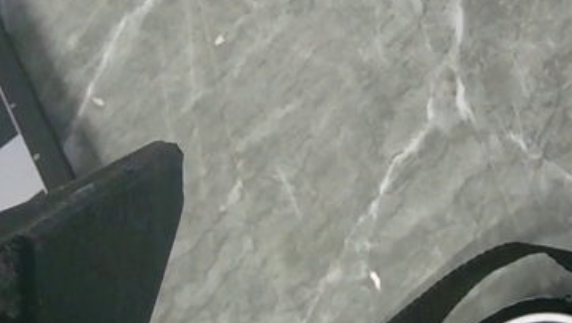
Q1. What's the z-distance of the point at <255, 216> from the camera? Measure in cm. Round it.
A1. 35 cm

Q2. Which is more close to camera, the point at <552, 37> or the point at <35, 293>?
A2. The point at <35, 293>

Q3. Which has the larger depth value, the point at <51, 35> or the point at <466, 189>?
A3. The point at <51, 35>

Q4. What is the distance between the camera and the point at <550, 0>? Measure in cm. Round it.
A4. 31 cm

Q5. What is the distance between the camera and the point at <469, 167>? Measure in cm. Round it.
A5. 31 cm

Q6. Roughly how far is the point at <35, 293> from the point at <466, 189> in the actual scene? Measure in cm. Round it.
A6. 24 cm

